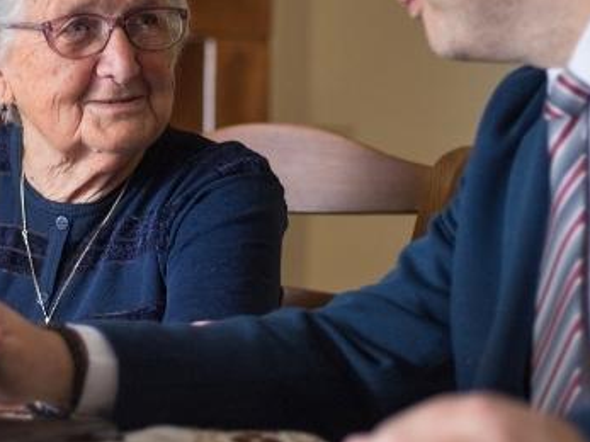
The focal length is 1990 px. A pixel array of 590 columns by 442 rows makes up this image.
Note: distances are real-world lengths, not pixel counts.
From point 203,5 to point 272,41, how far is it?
337 millimetres

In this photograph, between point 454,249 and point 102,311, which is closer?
point 454,249

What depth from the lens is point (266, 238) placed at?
2204 mm

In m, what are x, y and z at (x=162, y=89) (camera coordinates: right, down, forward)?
(-0.16, -0.15, 2.33)

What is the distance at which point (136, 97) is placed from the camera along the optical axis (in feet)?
7.55

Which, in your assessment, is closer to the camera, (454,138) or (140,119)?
(140,119)

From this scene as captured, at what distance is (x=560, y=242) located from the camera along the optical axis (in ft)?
4.97

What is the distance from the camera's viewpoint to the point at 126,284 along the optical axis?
87.7 inches

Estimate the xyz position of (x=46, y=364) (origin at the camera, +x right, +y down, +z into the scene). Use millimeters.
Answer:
(-179, 104, 1429)

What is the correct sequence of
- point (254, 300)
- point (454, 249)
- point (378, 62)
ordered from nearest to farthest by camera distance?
point (454, 249)
point (254, 300)
point (378, 62)

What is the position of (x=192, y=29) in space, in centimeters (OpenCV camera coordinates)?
(-19, -36, 373)

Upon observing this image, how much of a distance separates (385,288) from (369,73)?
8.63 feet

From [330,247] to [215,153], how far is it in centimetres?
201

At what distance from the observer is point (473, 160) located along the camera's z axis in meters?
1.66

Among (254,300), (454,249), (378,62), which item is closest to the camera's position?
(454,249)

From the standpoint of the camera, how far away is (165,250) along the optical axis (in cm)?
224

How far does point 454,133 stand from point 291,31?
431 mm

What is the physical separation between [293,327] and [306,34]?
2.69 meters

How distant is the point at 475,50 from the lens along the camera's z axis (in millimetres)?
1636

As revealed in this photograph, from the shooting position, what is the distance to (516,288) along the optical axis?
1.52 metres

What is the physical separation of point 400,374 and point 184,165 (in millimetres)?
685

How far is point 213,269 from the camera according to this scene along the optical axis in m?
2.15

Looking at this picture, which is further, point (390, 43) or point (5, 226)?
point (390, 43)
